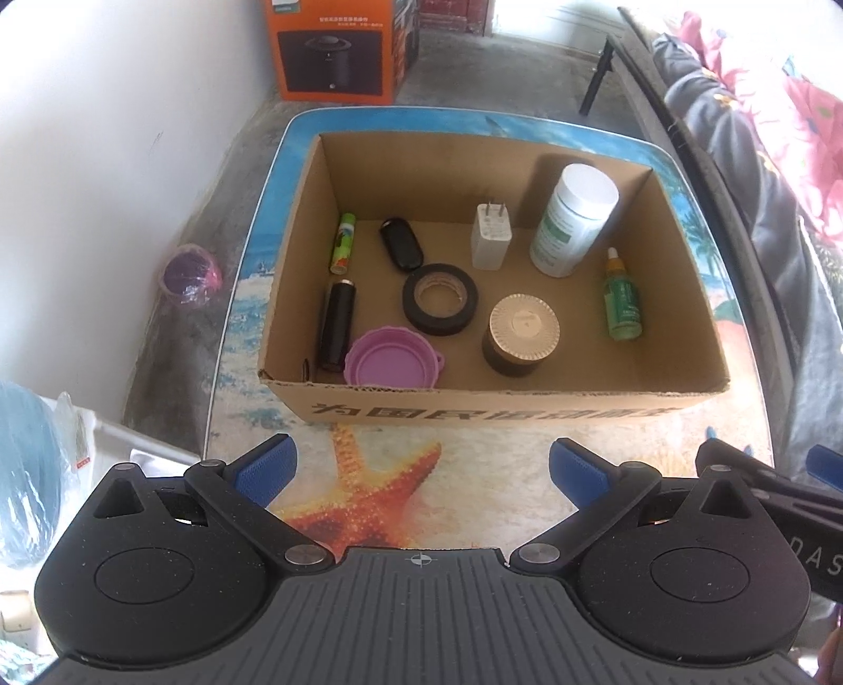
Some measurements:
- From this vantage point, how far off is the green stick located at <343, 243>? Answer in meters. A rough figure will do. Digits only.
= 0.35
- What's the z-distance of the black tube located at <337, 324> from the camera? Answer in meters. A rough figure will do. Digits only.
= 0.31
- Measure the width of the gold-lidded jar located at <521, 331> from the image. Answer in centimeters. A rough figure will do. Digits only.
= 7
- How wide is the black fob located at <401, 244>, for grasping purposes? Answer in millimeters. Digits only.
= 30
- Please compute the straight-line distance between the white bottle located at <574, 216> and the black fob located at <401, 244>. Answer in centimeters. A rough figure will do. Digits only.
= 15
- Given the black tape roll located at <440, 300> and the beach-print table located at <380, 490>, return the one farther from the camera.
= black tape roll
